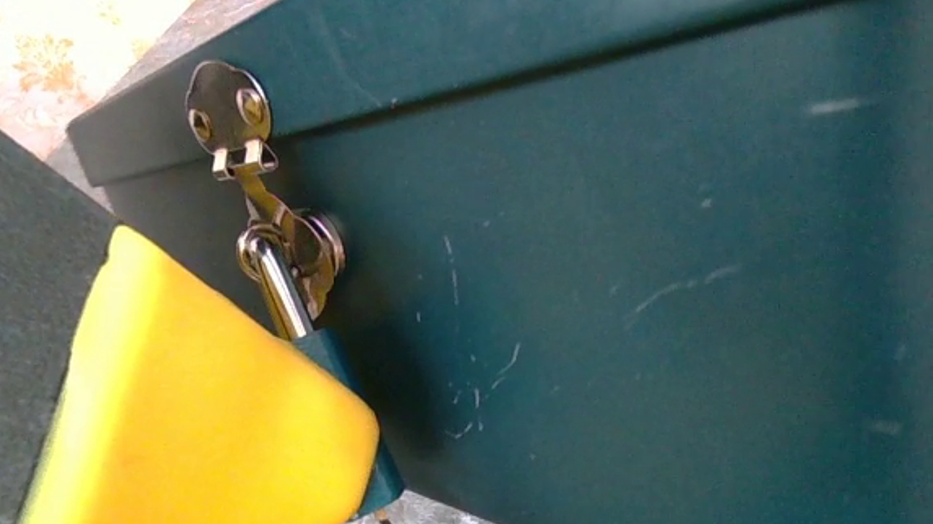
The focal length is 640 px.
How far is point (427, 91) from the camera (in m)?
0.065
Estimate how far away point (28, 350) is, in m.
0.055
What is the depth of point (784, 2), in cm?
4.1
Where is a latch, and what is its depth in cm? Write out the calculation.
Pixel: (228, 109)
Edge pixels: (195, 70), (321, 310)
Size in pixels = √((321 − 195)² + (310 − 70)²) = 271 px
True size ≈ 3.8 cm
Distance = focal length × true size / size in pixels = 640 × 3.8 / 271 = 9.0 cm
